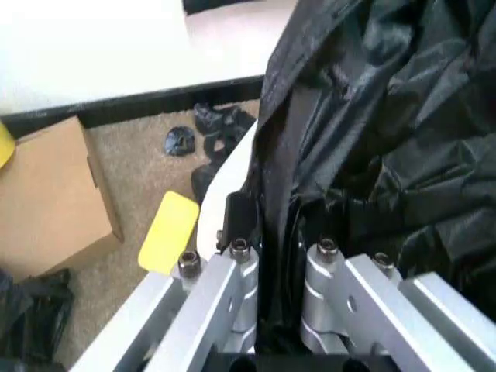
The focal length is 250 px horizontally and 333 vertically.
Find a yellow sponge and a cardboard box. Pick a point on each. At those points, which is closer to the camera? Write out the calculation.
Yellow sponge: at (173, 225), depth ≈ 44.1 cm
Cardboard box: at (59, 224), depth ≈ 38.6 cm
Depths: 38.6 < 44.1
Closer to the camera: cardboard box
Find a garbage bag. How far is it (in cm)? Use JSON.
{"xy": [21, 325], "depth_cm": 30.8}
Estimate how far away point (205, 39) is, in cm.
42.2
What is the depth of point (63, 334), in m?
0.387
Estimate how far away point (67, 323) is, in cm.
39.2
